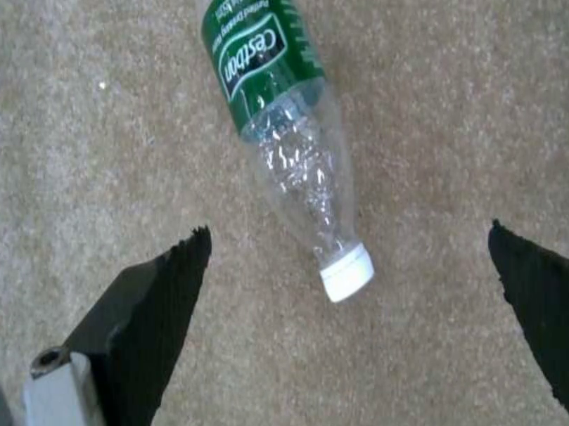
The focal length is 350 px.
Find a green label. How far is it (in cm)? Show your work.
Position in the image: (263, 55)
Edges: (214, 67), (306, 31)
Apparent size = √((306 − 214)² + (67 − 31)²) = 99 px
Physical size ≈ 5.8 cm
Distance = focal length × physical size / apparent size = 350 × 5.8 / 99 = 20.5 cm
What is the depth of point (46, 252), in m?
0.275
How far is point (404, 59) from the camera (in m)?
0.245
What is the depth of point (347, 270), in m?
0.210
